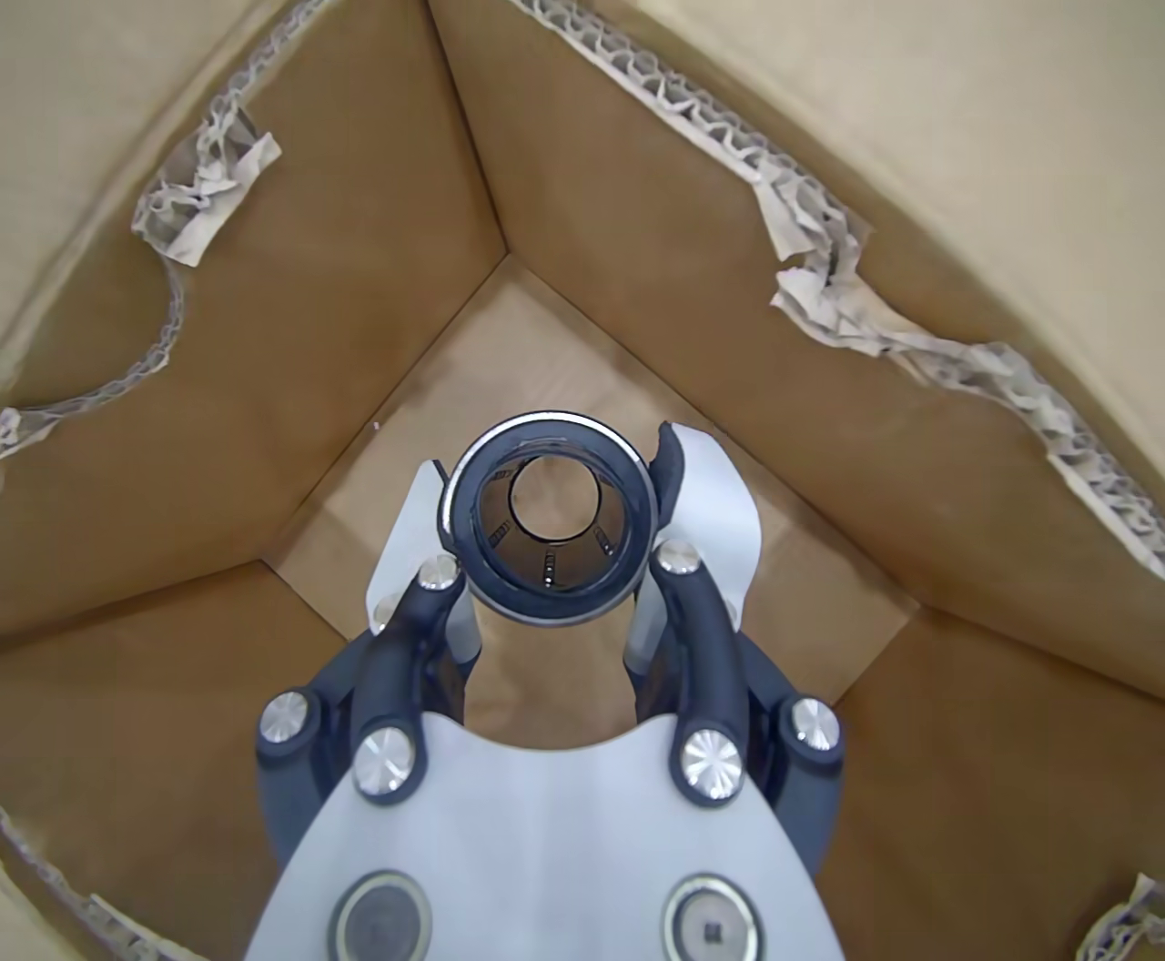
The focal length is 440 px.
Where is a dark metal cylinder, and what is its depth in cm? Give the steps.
Position in the image: (466, 524)
Endpoints: (494, 426), (611, 609)
Apparent size = √((611 − 494)² + (609 − 426)²) = 217 px
True size ≈ 4.7 cm
Depth = focal length × true size / apparent size = 440 × 4.7 / 217 = 9.5 cm
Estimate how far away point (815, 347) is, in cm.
10.6
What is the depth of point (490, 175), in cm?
16.1
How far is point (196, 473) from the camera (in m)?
0.15
